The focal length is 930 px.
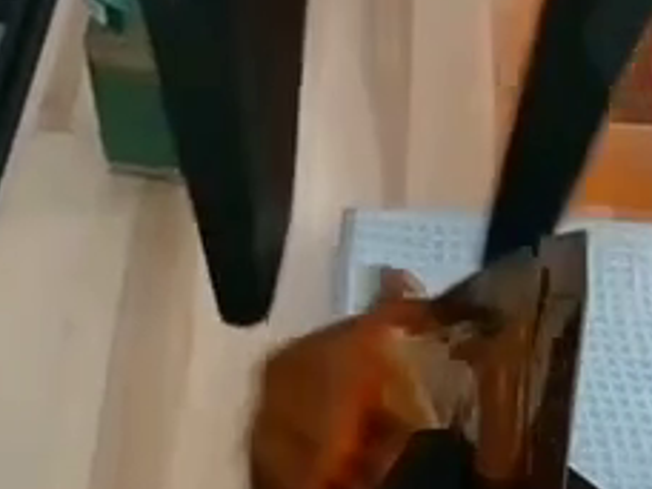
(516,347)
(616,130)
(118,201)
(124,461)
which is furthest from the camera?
(118,201)

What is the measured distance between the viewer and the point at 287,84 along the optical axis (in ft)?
0.433

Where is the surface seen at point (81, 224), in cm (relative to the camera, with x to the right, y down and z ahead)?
(-10.9, -0.8, 43.2)

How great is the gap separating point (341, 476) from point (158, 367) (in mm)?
260

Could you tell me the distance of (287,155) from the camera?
0.131 meters

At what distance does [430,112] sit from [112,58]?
17.1cm

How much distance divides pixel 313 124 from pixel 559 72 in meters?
0.372

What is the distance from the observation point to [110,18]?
0.369 metres

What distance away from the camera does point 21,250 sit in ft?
1.382

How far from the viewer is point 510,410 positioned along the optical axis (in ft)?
0.300

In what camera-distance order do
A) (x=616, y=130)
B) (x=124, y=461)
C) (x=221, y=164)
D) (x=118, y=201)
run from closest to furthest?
(x=221, y=164)
(x=124, y=461)
(x=616, y=130)
(x=118, y=201)

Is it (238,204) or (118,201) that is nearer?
(238,204)

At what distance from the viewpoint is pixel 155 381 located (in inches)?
15.37

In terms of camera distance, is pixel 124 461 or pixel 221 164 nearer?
pixel 221 164

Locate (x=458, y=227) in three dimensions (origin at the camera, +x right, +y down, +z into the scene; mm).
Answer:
(63, -8, 434)

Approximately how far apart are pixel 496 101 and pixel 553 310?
42.0 cm

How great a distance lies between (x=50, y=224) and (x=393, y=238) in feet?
0.505

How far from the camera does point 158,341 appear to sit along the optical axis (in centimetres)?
40.1

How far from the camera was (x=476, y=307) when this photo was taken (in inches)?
4.56

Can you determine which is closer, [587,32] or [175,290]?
[587,32]

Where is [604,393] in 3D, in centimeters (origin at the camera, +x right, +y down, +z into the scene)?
(12.3, 6.5, 39.8)

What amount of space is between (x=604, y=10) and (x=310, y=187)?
35.1 centimetres

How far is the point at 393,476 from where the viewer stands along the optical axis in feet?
0.294
